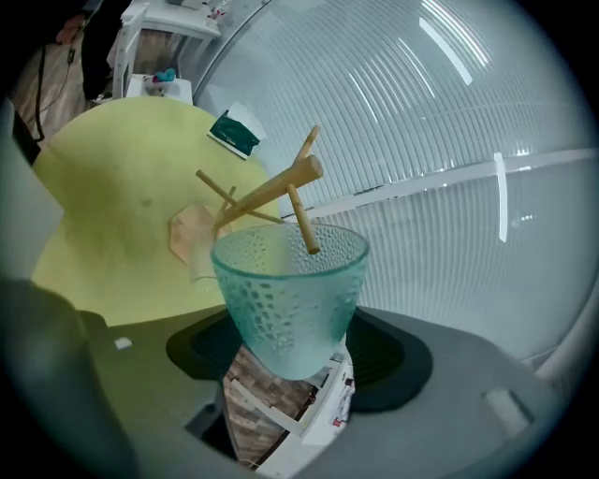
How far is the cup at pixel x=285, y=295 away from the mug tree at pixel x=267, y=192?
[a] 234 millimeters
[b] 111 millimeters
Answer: [b]
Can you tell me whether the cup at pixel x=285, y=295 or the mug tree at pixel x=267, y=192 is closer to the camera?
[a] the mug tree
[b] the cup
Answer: [b]
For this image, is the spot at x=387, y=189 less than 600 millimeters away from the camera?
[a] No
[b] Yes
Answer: [b]
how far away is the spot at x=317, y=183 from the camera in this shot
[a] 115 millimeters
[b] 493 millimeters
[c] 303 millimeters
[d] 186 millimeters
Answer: [b]
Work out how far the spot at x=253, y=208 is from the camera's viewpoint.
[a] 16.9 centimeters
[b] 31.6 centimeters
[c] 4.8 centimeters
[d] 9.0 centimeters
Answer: [a]
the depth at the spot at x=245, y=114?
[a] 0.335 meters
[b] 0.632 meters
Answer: [a]
